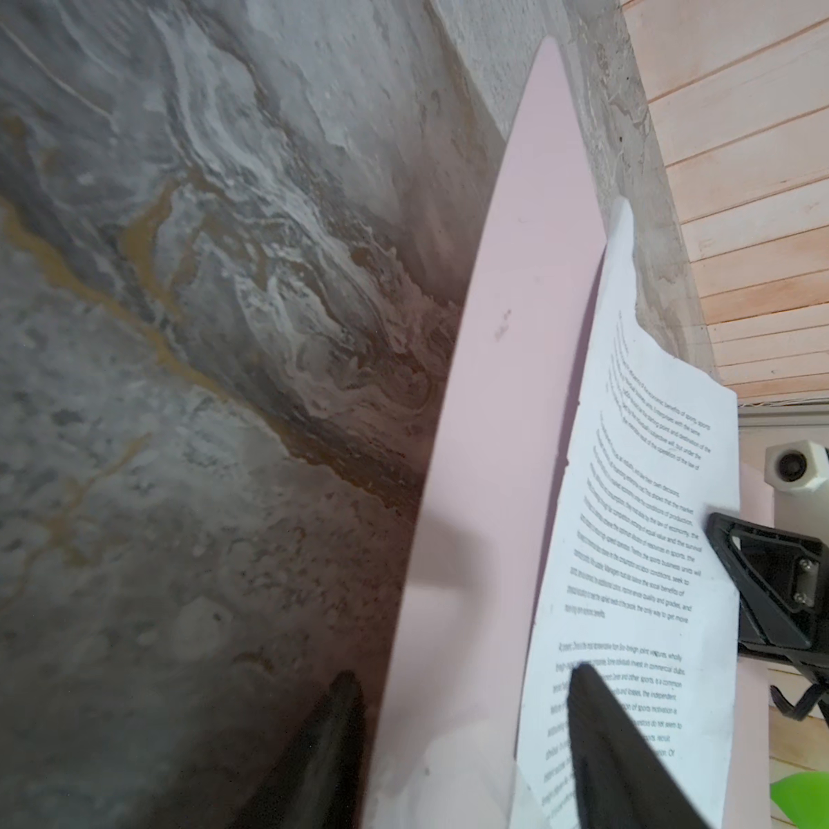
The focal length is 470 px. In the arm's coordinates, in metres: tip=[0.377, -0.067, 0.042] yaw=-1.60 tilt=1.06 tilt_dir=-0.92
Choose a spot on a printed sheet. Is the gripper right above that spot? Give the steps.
Printed sheet: pixel (648, 537)
Going straight down, the gripper lands at: (355, 663)
Offset right in the picture ≈ 0.165 m
Offset up in the picture ≈ 0.015 m
Picture right, in the arm's axes = (cos(yaw), sin(yaw)) = (cos(-1.60), sin(-1.60)) = (-0.029, -1.000)
Picture up, in the arm's axes = (-sin(yaw), cos(yaw)) = (1.000, -0.029)
Move = offset right * picture right + offset up * picture up = 0.165 * (-0.029, -1.000) + 0.015 * (1.000, -0.029) = (0.010, -0.165) m
Target = tip + move = (0.377, -0.067) + (0.010, -0.165) = (0.387, -0.232) m
Length of the move = sqrt(0.010^2 + (-0.165)^2) = 0.165 m
Lined up (within 0.02 m)? 0.165 >= 0.02, so no
